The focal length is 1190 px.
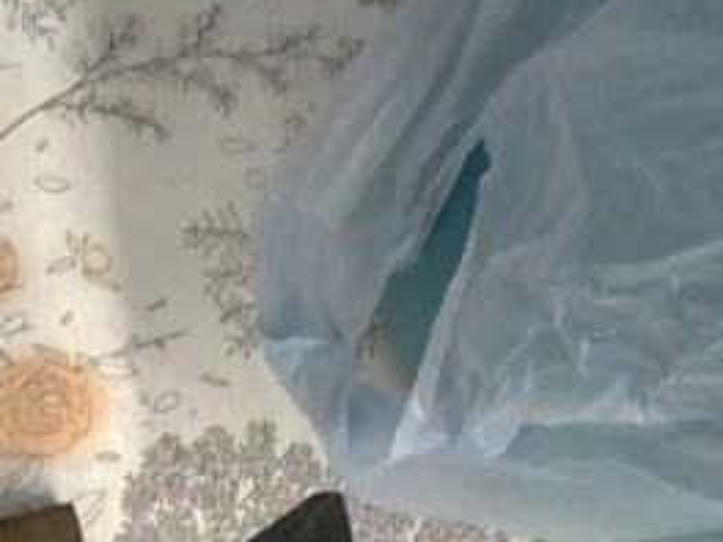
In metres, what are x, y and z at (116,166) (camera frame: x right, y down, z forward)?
(-0.067, -0.029, 0.357)

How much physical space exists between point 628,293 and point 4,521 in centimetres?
18.8

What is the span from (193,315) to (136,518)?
6.0cm

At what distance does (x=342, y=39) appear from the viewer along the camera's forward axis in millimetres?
399

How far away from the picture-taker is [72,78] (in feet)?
1.172

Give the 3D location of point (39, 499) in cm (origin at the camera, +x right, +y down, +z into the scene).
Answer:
(-8.3, 6.1, 32.7)

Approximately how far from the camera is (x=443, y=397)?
0.224 metres

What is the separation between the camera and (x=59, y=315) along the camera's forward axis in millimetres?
340

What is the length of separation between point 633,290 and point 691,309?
10 millimetres

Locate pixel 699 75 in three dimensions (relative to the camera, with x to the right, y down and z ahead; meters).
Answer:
(0.050, -0.029, 0.170)

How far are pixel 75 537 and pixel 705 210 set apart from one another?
0.666 feet

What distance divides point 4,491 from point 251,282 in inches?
3.57

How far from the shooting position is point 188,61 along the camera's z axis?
0.374 meters

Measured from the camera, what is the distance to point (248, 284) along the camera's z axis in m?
0.366

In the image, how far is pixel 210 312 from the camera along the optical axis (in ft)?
1.174

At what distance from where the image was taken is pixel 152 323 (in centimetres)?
35.0

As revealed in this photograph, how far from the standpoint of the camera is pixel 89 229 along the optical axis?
1.145 feet
